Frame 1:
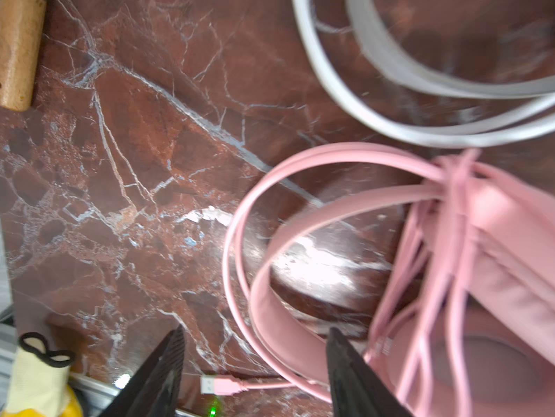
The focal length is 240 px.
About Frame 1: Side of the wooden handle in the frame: left.
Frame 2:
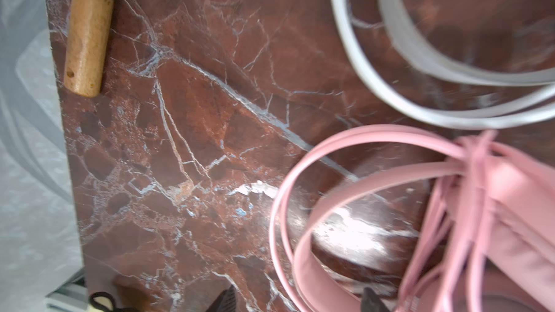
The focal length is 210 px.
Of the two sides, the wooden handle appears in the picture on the left.
